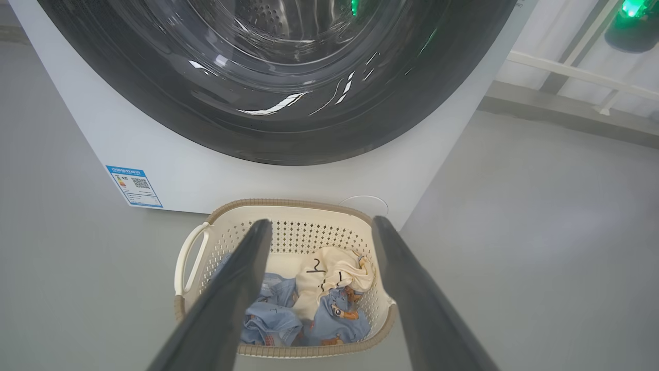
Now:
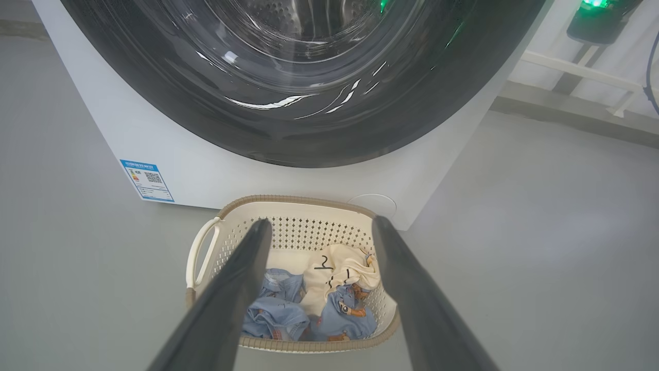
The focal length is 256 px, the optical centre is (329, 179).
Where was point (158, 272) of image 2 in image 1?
[146, 279]
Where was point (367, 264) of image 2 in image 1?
[360, 266]
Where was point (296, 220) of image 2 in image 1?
[288, 224]
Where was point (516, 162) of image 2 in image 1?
[506, 161]
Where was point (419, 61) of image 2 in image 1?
[407, 60]
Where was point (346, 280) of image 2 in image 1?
[338, 283]
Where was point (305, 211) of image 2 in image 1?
[296, 214]
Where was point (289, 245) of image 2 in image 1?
[281, 249]
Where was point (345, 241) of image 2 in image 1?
[337, 243]
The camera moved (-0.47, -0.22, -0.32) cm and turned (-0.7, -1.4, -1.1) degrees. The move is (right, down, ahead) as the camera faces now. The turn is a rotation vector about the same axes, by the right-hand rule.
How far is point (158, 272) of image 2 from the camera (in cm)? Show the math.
In image 1: (146, 279)
Lens distortion: small
Without the rotation = (146, 279) rotated by (0.7, 1.4, 1.1) degrees = (154, 270)
Shift in x = 154 - 158 = -4 px, too small to triangulate
Depth by eye: about 42.9 cm
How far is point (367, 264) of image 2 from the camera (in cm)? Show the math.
In image 1: (360, 266)
Lens distortion: small
Without the rotation = (360, 266) rotated by (0.7, 1.4, 1.1) degrees = (365, 263)
Shift in x = 365 - 367 = -2 px, too small to triangulate
Depth by eye: about 40.6 cm
